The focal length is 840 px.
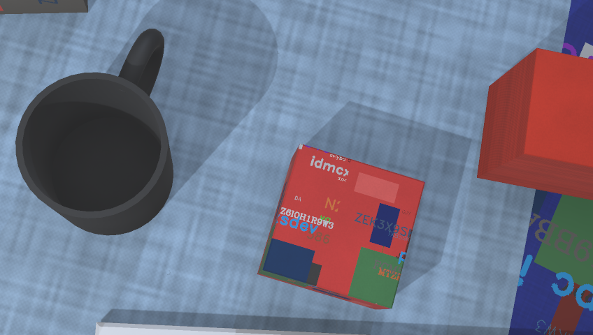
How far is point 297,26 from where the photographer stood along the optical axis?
18.91 inches

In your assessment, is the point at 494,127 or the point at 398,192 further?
the point at 494,127

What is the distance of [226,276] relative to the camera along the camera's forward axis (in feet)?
1.48

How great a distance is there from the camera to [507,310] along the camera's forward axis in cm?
46.5

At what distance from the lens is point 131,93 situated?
1.277ft

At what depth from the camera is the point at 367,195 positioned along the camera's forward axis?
0.42m

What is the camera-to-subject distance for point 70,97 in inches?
15.79

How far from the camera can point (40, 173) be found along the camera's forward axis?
41.0 centimetres

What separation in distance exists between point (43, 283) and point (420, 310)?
0.661 feet

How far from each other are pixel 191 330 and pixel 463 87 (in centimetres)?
20.5

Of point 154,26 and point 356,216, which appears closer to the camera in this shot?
point 356,216

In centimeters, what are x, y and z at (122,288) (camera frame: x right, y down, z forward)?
(-9.2, 6.4, 44.4)

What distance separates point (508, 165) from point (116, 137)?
8.17 inches

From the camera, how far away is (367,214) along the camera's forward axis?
16.66 inches

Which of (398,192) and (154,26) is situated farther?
(154,26)

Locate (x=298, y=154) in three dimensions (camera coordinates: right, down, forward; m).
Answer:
(0.001, -0.007, 0.425)

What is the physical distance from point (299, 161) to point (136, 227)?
0.312 feet

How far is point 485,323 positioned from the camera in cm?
46.3

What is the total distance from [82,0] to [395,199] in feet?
0.64

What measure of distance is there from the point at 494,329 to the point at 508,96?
128 mm

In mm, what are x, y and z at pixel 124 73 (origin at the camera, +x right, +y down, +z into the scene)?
(-80, -44, 393)
